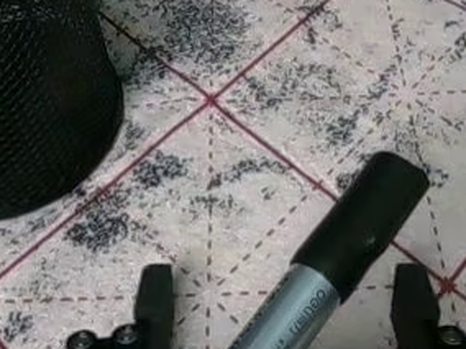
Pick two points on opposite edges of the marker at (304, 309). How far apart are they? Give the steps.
Actual size ≈ 1.6 cm
Edge pixels: (275, 288), (324, 324)
Size in pixels = sqrt((324 - 275)^2 + (324 - 288)^2) = 61 px
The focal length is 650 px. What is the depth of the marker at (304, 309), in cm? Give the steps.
Distance = focal length * actual size / size in pixels = 650 * 1.6 / 61 = 17.0 cm
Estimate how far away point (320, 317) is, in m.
0.175
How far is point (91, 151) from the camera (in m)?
0.211
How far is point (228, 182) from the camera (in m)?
0.213
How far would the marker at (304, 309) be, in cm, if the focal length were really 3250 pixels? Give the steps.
Distance = focal length * actual size / size in pixels = 3250 * 1.6 / 61 = 85.2 cm
